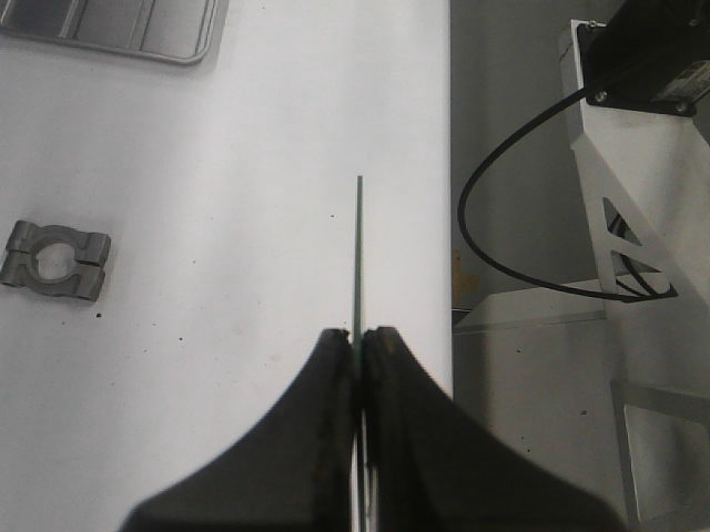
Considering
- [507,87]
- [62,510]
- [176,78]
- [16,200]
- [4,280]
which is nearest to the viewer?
[62,510]

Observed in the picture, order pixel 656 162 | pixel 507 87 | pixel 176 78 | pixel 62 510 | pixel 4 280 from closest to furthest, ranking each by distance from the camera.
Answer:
pixel 62 510 → pixel 4 280 → pixel 176 78 → pixel 656 162 → pixel 507 87

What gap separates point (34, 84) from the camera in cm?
36.2

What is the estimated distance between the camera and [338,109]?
39.6cm

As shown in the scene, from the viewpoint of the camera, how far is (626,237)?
50.1cm

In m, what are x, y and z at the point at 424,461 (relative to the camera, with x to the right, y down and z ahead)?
(0.009, 0.027, 0.068)

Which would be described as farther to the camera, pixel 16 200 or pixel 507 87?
pixel 507 87

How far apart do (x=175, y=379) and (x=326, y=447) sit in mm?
262

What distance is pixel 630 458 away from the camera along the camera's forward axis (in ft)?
1.822

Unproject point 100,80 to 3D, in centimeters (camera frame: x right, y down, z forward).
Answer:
(-17.3, -10.9, 37.2)

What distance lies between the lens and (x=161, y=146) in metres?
0.362

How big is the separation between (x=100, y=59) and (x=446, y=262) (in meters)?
0.275

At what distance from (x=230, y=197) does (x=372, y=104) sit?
0.127m

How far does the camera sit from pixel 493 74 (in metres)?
1.237

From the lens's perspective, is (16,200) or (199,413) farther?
(16,200)

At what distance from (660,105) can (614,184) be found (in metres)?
0.070

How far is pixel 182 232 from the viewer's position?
13.50 inches

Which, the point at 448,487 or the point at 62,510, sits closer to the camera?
the point at 448,487

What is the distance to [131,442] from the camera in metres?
0.296

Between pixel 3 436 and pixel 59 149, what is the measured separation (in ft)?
0.566

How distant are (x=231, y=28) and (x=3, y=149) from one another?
17.4 cm

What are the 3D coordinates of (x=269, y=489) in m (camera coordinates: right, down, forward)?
(-0.010, 0.027, 0.060)

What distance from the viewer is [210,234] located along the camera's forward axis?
34.5cm
